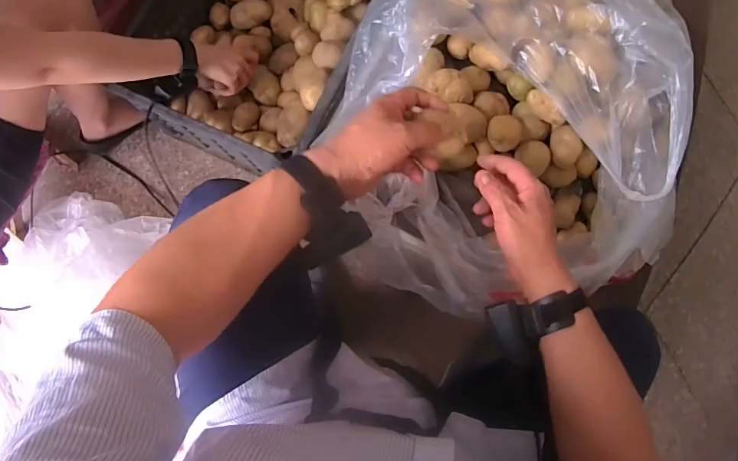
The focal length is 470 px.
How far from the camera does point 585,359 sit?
1.309 feet

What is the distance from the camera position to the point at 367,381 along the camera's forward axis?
0.492 meters

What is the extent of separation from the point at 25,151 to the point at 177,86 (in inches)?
10.41

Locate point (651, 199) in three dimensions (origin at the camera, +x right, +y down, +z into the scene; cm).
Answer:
(37.4, -3.6, 54.3)

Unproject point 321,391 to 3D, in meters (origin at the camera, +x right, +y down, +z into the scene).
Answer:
(-0.044, 0.155, 0.436)

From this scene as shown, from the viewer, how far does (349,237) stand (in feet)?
1.445

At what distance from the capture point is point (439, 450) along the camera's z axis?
0.320 meters

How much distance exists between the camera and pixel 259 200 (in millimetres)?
376

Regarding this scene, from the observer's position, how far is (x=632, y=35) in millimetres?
485

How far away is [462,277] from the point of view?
55.7 centimetres

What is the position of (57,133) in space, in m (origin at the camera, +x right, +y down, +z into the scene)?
(-0.666, -0.203, 0.838)

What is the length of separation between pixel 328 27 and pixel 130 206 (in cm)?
53.1

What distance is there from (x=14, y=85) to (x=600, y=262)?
0.761m

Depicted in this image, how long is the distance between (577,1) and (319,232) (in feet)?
1.602

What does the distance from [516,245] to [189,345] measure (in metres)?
0.314

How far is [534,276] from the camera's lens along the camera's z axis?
44.4 cm

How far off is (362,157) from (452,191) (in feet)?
0.873

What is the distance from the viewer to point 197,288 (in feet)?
1.115
